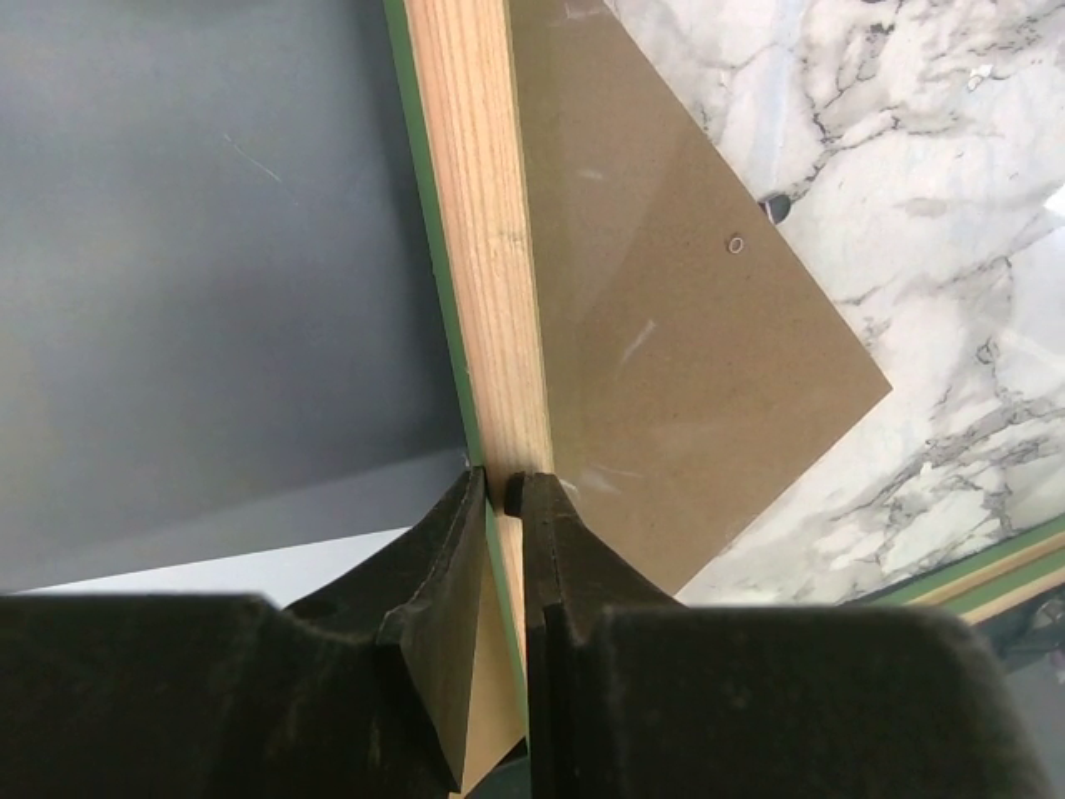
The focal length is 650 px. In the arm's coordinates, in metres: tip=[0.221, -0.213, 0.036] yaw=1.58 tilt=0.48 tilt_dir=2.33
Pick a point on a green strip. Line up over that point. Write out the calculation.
Green strip: at (463, 370)
Spot straight below the gripper: (504, 481)
Gap right in the image: about -0.007 m
Gap up in the image: about 0.028 m
Image right, in the arm's axes = (cos(yaw), sin(yaw)) = (cos(1.58), sin(1.58)) = (-0.009, 1.000)
Image up, in the arm's axes = (-sin(yaw), cos(yaw)) = (-1.000, -0.009)
Move = gap right * image right + gap up * image up = -0.007 * (-0.009, 1.000) + 0.028 * (-1.000, -0.009) = (-0.028, -0.007) m
New position = tip + move = (0.221, -0.213) + (-0.028, -0.007) = (0.193, -0.220) m
Length of the move = sqrt((-0.028)^2 + (-0.007)^2) = 0.029 m
Lined up to begin with (within 0.02 m)? 0.029 >= 0.02, so no
